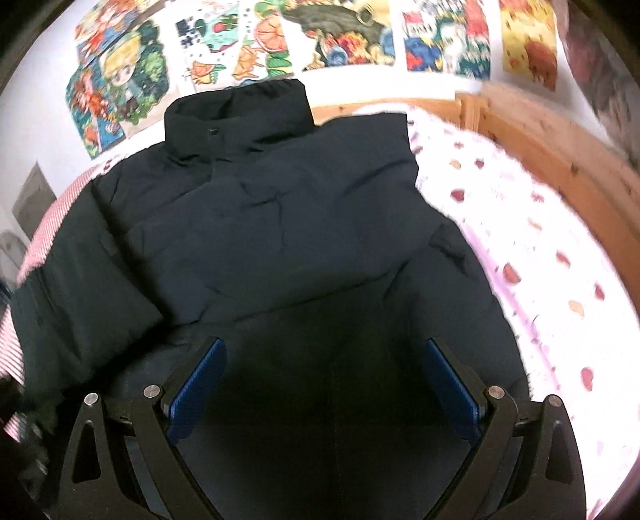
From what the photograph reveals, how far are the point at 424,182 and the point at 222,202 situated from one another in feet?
0.637

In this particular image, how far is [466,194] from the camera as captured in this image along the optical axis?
0.192 meters

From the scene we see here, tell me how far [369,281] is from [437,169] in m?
0.162

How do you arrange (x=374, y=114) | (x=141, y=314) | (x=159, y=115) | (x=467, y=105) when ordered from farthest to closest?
(x=159, y=115)
(x=467, y=105)
(x=374, y=114)
(x=141, y=314)

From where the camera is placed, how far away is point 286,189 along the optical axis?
0.204 meters

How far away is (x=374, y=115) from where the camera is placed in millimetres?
260

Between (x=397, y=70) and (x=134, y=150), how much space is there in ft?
2.655

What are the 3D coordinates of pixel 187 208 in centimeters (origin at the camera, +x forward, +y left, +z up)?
(21.8, 13.6, 6.2)

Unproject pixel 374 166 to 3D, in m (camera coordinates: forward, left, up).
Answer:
(0.209, -0.048, 0.095)

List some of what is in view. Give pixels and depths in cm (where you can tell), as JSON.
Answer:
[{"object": "pink spotted sheet", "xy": [539, 248]}, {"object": "large black padded jacket", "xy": [288, 223], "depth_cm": 17.9}]

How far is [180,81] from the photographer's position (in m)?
0.428

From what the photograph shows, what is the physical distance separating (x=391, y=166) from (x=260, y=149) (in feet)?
0.677

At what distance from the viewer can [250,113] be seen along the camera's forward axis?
304 millimetres

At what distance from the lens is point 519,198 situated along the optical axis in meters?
0.167

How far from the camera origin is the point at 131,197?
0.272 metres

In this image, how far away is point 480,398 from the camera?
6.1 centimetres

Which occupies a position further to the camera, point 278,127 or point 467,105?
point 467,105

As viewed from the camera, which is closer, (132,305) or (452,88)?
(132,305)
